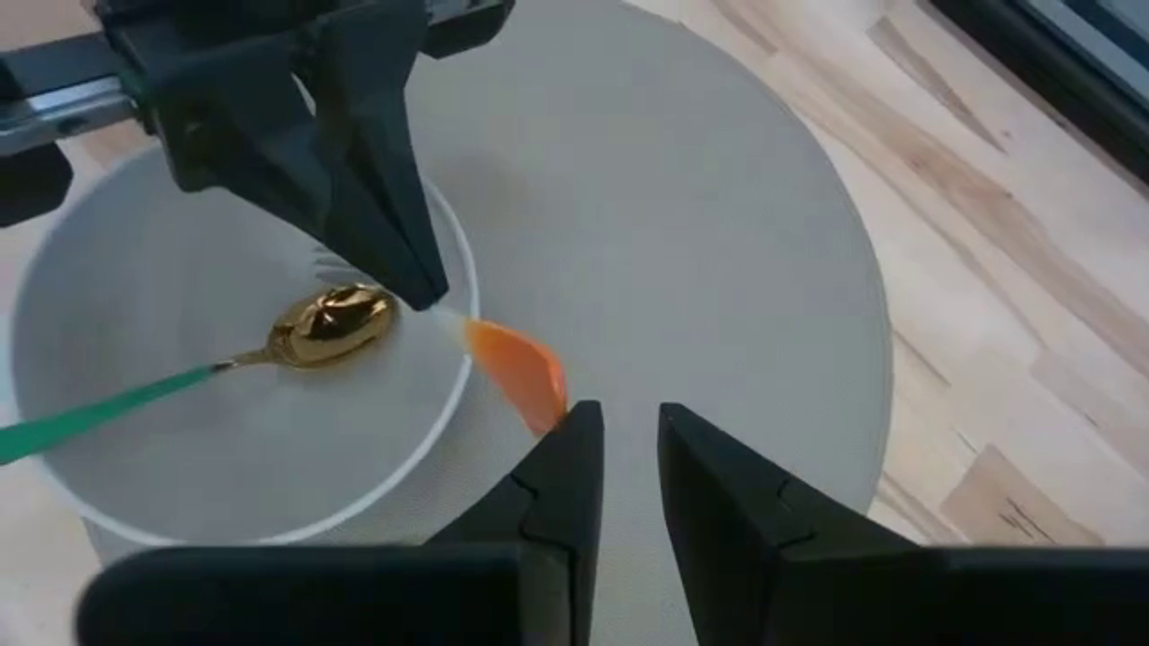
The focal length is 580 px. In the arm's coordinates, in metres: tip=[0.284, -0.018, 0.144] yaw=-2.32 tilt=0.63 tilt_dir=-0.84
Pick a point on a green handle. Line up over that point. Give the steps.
Green handle: at (33, 436)
Going straight down, the gripper lands at: (579, 461)
Offset right in the picture ≈ -0.175 m
Offset up in the picture ≈ 0.004 m
Picture right, in the arm's axes = (cos(yaw), sin(yaw)) = (cos(-2.32), sin(-2.32)) = (-0.681, -0.732)
Picture up, in the arm's axes = (-sin(yaw), cos(yaw)) = (0.732, -0.681)
Move = offset right × picture right + offset up × picture up = -0.175 × (-0.681, -0.732) + 0.004 × (0.732, -0.681) = (0.122, 0.125) m
Target = tip + move = (0.284, -0.018) + (0.122, 0.125) = (0.406, 0.107) m
Distance to move = √(0.122² + 0.125²) = 0.175 m
Lined up to begin with (within 0.02 m)? 0.175 ≥ 0.02, so no
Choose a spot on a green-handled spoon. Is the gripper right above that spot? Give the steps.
Green-handled spoon: at (336, 322)
Going straight down, the gripper lands at: (579, 461)
Offset right in the picture ≈ -0.102 m
Offset up in the picture ≈ 0.055 m
Picture right, in the arm's axes = (cos(yaw), sin(yaw)) = (cos(-2.32), sin(-2.32)) = (-0.681, -0.732)
Picture up, in the arm's axes = (-sin(yaw), cos(yaw)) = (0.732, -0.681)
Move = offset right × picture right + offset up × picture up = -0.102 × (-0.681, -0.732) + 0.055 × (0.732, -0.681) = (0.110, 0.037) m
Target = tip + move = (0.284, -0.018) + (0.110, 0.037) = (0.394, 0.019) m
Distance to move = √(0.110² + 0.037²) = 0.116 m
Lined up (within 0.02 m)? 0.116 ≥ 0.02, so no
